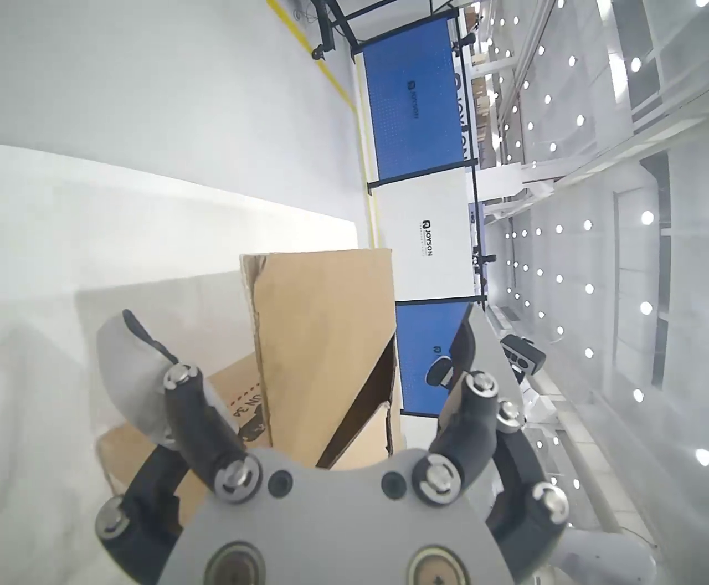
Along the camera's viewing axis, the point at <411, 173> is 2.8 m out.
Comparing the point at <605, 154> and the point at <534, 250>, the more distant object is the point at <534, 250>.
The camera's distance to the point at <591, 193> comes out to 4.7 m.
